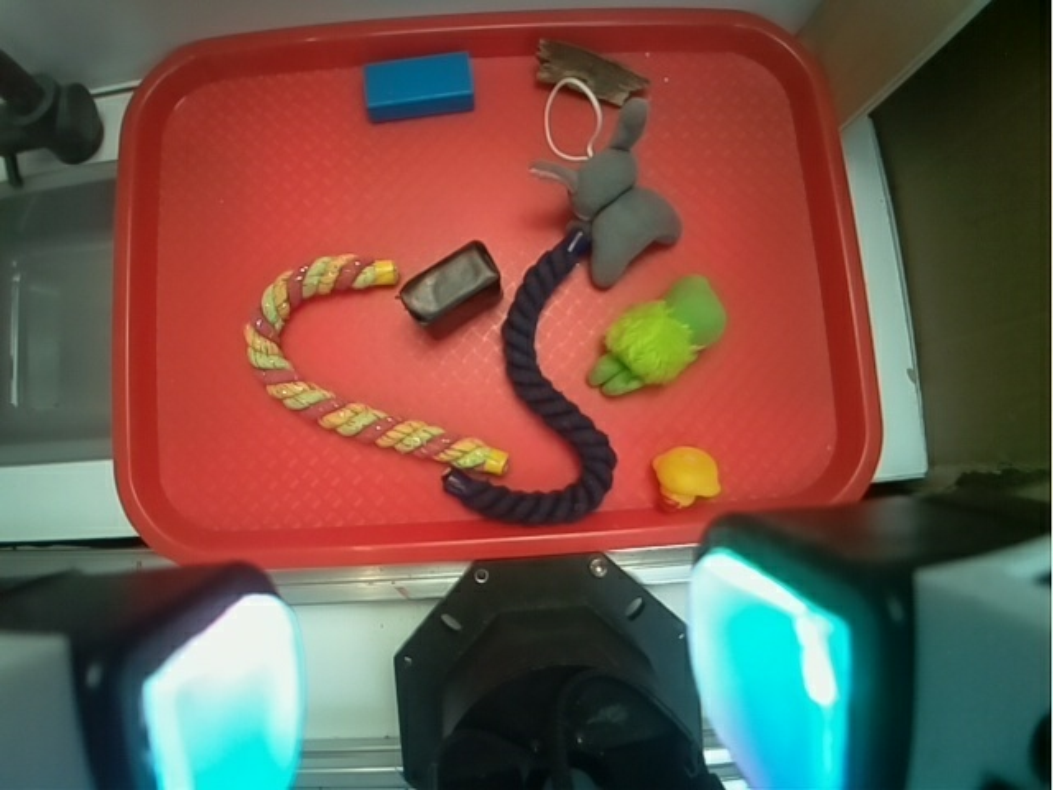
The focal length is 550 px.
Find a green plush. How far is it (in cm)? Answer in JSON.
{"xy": [660, 338], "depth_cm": 26.3}
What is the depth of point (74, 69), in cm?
28.3
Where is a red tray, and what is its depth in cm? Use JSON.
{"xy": [150, 198], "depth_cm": 28.5}
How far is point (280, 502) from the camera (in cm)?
27.5
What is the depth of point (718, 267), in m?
0.290
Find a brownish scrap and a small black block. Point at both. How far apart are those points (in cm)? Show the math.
Brownish scrap: pixel (589, 68), depth ≈ 29.2 cm
Small black block: pixel (449, 285), depth ≈ 24.7 cm
Offset in the image plane ≈ 15.0 cm
Depth offset = 29.2 − 24.7 = 4.5 cm
Total distance = √(offset in the image plane² + depth offset²) = √(15.0² + 4.5²) = 15.7 cm
